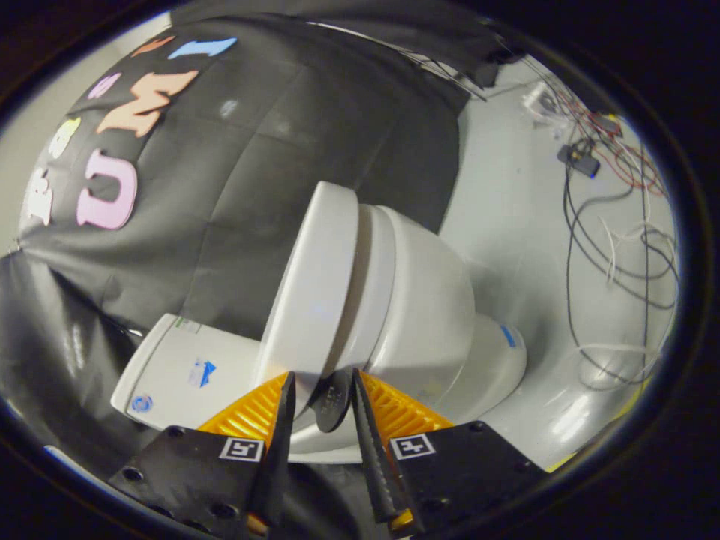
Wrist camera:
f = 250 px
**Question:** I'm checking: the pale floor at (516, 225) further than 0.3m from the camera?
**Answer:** yes

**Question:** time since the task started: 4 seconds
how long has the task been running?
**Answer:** 4 seconds

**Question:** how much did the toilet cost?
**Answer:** can't tell from the photo

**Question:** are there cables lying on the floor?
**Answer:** yes, on the right side

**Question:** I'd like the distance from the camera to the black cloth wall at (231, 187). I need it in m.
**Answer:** approximately 0.587m

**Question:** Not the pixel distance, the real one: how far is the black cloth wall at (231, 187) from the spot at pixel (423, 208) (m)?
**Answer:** approximately 0.579m

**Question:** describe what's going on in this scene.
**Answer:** a gripper with black and orange fingers is in front of a white toilet, seen through a fisheye lens. behind it is a black sheet with colourful letters stuck on it. on the right there's a pale floor with a tangle of cables.

